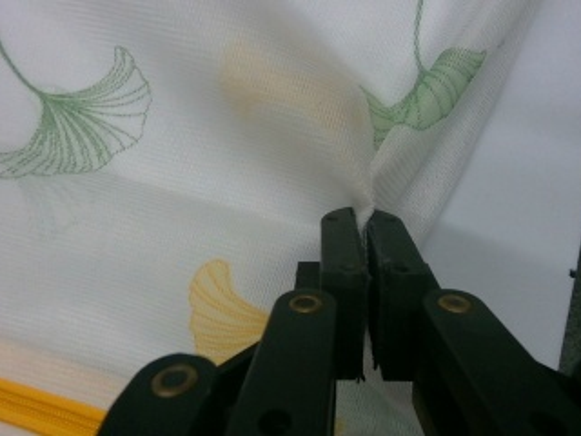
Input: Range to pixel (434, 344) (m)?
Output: about 0.064 metres
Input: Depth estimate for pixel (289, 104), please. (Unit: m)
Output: about 0.105 metres
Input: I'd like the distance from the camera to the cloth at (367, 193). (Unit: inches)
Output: about 4.0 inches
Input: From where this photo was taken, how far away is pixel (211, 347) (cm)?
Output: about 12.0 centimetres
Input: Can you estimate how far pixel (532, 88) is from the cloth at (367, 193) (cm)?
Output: about 7.0 centimetres
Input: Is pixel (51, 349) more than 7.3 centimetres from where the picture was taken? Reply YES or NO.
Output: YES
